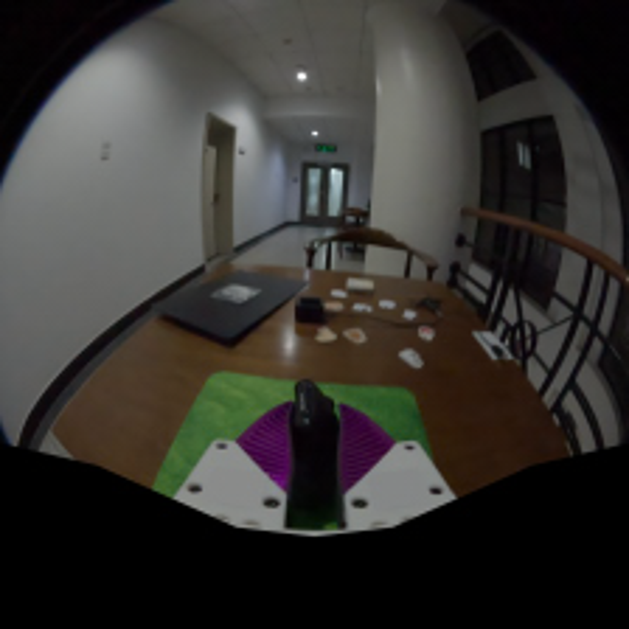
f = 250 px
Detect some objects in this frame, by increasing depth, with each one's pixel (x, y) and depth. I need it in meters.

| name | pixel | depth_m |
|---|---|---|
| green mat | [228, 405] | 0.248 |
| small white packet | [411, 355] | 0.359 |
| small black box | [307, 310] | 0.424 |
| black laptop | [223, 310] | 0.429 |
| white box | [355, 285] | 0.578 |
| wooden chair | [372, 237] | 1.272 |

